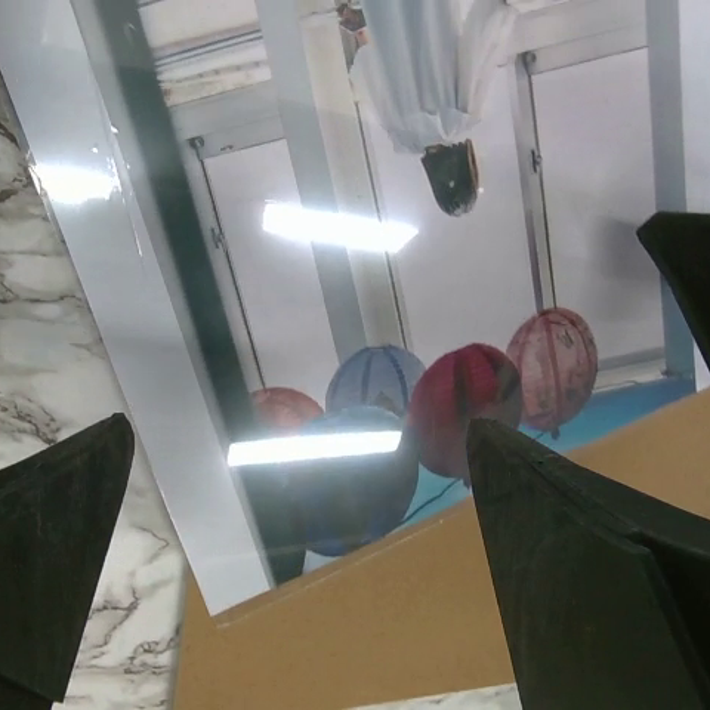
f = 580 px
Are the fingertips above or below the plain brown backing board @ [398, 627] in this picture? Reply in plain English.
In the picture, the fingertips are above the plain brown backing board @ [398, 627].
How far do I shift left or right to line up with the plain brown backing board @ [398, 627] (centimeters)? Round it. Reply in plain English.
For the fingers to line up with the plain brown backing board @ [398, 627], the hand should shift 4 centimeters to the right.
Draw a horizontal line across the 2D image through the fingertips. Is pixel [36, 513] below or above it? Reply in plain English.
Pixel [36, 513] appears below the fingertips in the 2D image.
